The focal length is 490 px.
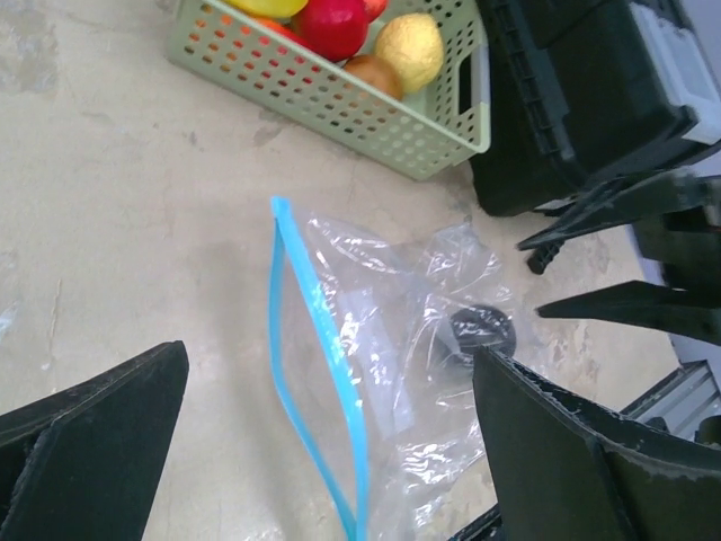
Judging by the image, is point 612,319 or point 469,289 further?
point 469,289

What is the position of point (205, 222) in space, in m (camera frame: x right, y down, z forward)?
(-0.118, -0.036, 0.366)

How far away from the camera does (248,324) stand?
0.361 metres

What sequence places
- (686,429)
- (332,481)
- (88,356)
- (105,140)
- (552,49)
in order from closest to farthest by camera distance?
(88,356) → (332,481) → (105,140) → (552,49) → (686,429)

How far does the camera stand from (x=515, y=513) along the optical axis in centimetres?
10.8

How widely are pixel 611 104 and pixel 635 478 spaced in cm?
44.7

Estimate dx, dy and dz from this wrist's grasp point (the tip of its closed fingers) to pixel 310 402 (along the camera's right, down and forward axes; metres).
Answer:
(-0.028, 0.075, 0.220)

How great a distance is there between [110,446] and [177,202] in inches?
11.28

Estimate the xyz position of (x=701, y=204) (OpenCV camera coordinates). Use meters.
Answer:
(0.176, -0.034, 0.253)

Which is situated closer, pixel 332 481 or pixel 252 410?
pixel 332 481

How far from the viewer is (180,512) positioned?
29.9 cm

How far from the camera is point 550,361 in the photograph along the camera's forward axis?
0.548 m

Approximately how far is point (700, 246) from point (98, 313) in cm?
36.1

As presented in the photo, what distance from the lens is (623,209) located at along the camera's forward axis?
11.30 inches

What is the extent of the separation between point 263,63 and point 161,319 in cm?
21.0

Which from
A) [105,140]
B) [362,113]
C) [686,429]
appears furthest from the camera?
[686,429]

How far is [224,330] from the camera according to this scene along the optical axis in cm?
34.9

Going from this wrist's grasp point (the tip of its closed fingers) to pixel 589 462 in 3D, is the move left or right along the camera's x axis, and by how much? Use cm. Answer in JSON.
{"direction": "right", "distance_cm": 4.6}

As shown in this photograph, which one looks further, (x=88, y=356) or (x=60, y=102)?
(x=60, y=102)

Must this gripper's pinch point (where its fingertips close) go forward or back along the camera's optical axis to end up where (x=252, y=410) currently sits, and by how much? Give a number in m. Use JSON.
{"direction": "forward", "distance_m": 0.195}

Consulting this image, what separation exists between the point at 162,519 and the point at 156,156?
249 mm

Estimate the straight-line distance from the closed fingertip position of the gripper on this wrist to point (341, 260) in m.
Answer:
0.184

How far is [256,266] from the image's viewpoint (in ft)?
1.245

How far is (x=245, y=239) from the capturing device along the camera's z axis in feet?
1.249

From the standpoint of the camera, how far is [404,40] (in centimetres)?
47.5

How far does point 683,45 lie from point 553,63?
13.1 cm

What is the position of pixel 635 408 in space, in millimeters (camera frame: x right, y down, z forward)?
(348, 174, 615)
